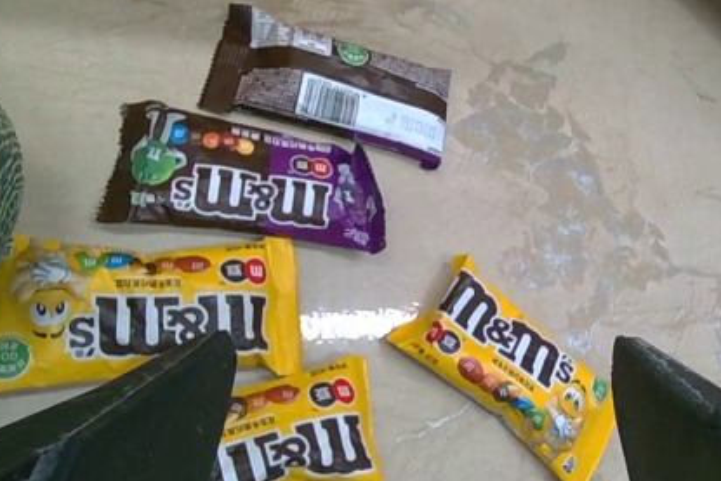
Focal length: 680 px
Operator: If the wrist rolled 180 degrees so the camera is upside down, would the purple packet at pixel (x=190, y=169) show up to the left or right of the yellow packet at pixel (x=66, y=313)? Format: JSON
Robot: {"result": "left"}
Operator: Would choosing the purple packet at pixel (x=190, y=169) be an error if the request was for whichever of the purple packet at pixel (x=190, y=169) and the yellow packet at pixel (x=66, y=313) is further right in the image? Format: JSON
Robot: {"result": "no"}
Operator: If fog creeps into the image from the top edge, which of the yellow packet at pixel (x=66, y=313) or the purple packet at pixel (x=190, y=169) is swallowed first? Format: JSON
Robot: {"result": "the purple packet"}
